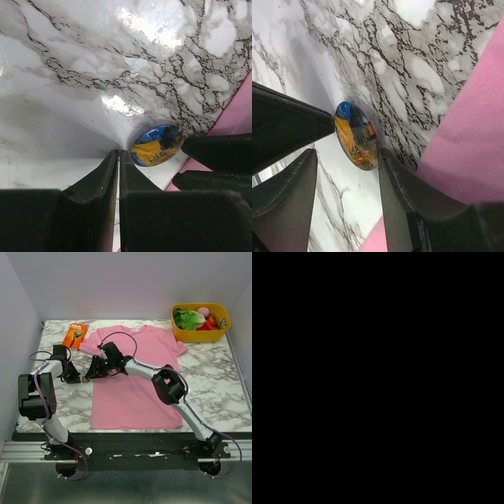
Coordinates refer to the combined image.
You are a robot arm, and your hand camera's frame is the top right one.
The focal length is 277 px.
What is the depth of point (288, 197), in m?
0.085
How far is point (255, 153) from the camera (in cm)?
16.7
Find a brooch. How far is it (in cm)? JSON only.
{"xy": [357, 135], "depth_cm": 15.3}
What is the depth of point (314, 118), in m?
0.177
